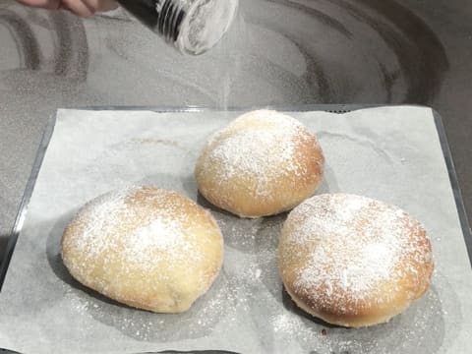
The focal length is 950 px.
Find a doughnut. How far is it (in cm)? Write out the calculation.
Location: (145, 249)
Edges: (64, 237), (221, 261)
Size in pixels = sqrt((221 - 64)^2 + (261 - 237)^2) = 159 px
Physical size ≈ 10.2 cm
Distance from the camera = focal length * physical size / size in pixels = 950 * 10.2 / 159 = 60.9 cm
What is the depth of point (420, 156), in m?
0.711
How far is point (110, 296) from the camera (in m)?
0.608
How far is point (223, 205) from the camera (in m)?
0.664
